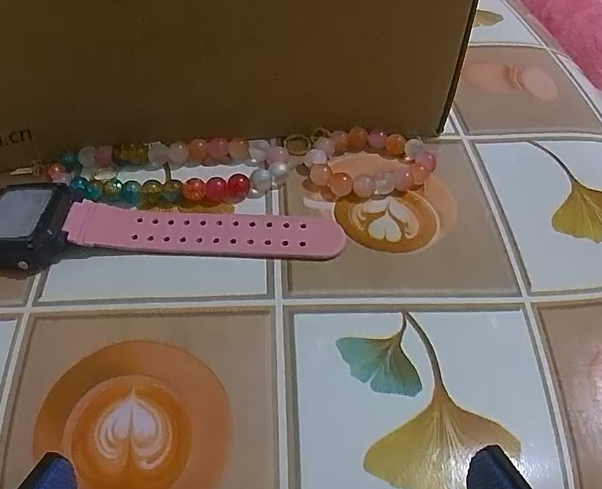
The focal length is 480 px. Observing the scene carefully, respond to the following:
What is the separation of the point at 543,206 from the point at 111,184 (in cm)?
19.3

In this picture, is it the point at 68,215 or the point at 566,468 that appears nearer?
the point at 566,468

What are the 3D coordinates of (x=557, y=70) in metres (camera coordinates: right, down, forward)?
(0.172, -0.123, 0.278)

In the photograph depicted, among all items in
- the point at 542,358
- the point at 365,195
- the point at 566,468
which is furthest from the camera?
the point at 365,195

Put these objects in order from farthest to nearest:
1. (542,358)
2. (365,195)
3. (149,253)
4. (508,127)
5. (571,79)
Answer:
1. (571,79)
2. (508,127)
3. (365,195)
4. (149,253)
5. (542,358)

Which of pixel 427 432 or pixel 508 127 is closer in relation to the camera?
pixel 427 432

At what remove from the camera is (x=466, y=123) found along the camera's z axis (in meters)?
0.247

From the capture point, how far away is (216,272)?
0.179 metres

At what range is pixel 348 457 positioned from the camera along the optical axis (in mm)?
135

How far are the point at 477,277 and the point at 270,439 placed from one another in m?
0.102

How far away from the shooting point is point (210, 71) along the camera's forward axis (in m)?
0.196

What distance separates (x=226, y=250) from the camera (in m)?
0.180

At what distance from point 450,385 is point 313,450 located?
0.169 ft

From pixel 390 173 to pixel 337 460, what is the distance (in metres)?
0.129

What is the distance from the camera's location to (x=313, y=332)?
0.164 metres

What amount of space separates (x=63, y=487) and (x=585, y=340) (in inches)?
7.25

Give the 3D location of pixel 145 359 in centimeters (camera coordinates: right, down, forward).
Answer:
(-5.2, 3.8, 15.4)

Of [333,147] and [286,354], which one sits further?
[333,147]

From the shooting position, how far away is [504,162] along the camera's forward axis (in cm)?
22.7

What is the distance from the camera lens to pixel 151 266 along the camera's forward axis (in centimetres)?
18.0

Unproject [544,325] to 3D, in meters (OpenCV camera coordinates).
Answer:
(0.095, 0.028, 0.169)

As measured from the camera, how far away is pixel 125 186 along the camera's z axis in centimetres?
19.0
